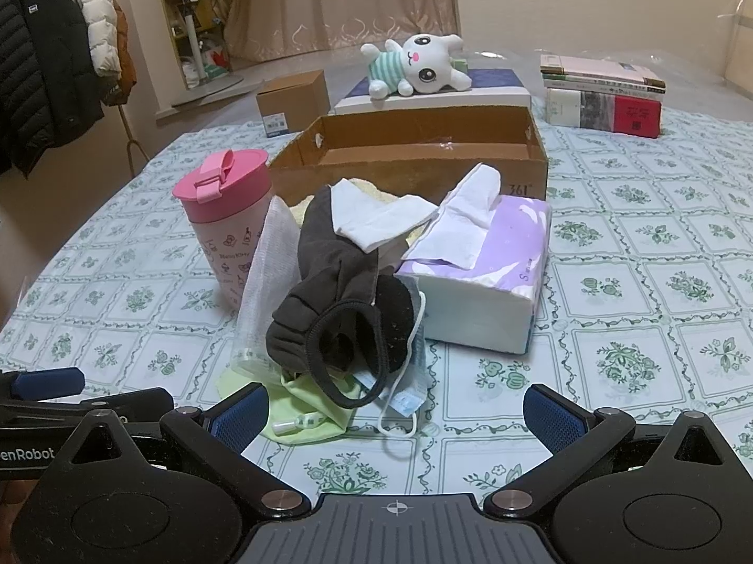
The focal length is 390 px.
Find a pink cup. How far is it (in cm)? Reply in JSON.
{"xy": [226, 196], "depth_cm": 28.5}
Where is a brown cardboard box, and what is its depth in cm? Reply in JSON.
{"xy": [290, 101], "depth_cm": 70.7}
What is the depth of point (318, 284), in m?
0.241
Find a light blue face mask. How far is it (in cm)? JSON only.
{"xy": [404, 397], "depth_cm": 24.4}
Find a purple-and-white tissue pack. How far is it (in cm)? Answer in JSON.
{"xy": [486, 305], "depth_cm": 25.7}
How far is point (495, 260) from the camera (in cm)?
26.0
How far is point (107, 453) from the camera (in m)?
0.066
